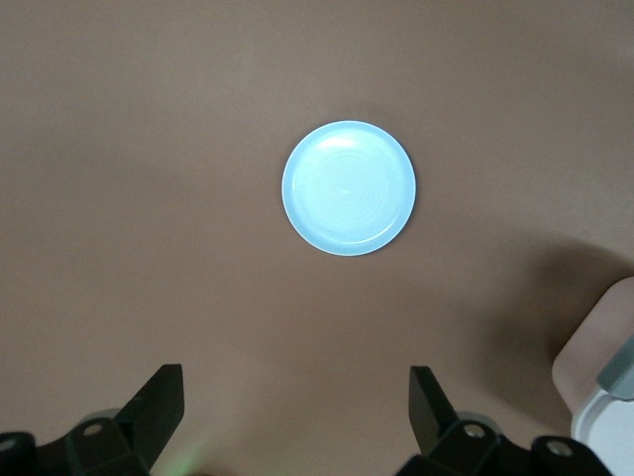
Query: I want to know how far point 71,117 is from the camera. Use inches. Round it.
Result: 24 in.
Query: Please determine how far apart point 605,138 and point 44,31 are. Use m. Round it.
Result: 0.82 m.
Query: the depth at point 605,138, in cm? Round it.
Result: 48 cm.
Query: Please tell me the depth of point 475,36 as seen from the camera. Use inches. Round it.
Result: 19 in.
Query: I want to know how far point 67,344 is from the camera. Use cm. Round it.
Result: 69 cm.
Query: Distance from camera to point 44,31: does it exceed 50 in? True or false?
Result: False.
